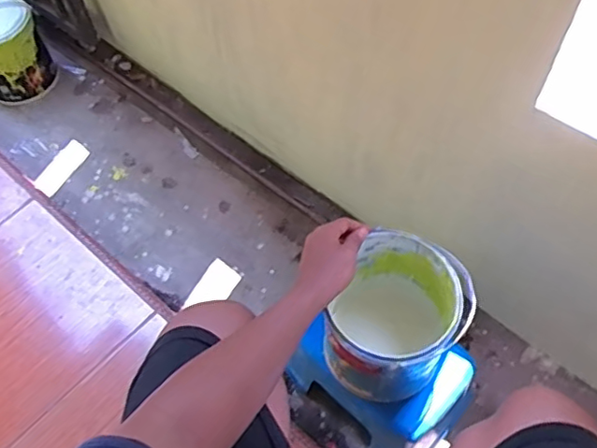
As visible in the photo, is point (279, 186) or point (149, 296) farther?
point (279, 186)

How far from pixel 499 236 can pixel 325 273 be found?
0.37 meters

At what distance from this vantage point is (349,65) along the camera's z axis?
2.831 feet

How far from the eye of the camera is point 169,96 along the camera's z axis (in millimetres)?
1374

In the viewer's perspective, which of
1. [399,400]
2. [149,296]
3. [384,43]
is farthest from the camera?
[149,296]

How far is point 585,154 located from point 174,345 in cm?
52.7

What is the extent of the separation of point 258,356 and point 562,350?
2.064ft

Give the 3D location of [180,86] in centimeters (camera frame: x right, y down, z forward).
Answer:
(-26.8, -31.1, 133.7)

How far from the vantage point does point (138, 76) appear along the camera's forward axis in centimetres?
141.7

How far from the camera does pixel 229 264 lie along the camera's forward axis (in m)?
1.16

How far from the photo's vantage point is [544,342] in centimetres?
102.4

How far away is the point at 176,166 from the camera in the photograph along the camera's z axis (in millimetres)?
1284

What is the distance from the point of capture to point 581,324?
3.061ft

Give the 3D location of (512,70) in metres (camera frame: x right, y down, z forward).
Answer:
(0.245, -0.176, 0.674)

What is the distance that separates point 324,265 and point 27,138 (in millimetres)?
875

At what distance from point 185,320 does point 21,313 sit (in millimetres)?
509

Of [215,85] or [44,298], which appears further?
[215,85]

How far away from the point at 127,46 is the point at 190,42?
0.28 meters

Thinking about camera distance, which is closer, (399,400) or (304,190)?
(399,400)

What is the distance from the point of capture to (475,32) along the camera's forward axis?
66.6 cm

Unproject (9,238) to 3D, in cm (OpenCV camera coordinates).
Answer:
(-55.0, 2.8, 113.6)

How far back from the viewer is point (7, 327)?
104.5 centimetres

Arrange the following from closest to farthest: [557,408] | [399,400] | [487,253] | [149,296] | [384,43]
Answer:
1. [557,408]
2. [384,43]
3. [399,400]
4. [487,253]
5. [149,296]
